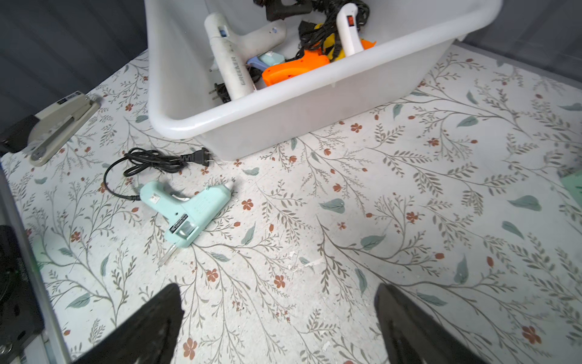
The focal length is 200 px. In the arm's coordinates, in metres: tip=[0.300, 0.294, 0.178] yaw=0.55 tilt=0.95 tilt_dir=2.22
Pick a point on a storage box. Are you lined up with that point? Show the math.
Storage box: pixel (315, 120)
Going straight down, the gripper lands at: (301, 293)
Offset right in the image ≈ 0.028 m
Offset up in the image ≈ 0.204 m
Image right, in the arm's axes = (cos(yaw), sin(yaw)) = (cos(0.55), sin(0.55)) = (0.853, 0.523)
Image up, in the arm's axes = (-sin(yaw), cos(yaw)) = (-0.523, 0.853)
Move = offset right × image right + offset up × image up = 0.028 × (0.853, 0.523) + 0.204 × (-0.523, 0.853) = (-0.083, 0.189) m
New position = tip + move = (0.300, 0.294) + (-0.083, 0.189) = (0.217, 0.483) m
Distance to move = √((-0.083)² + 0.189²) = 0.206 m
Lined up (within 0.02 m)? 0.206 ≥ 0.02, so no
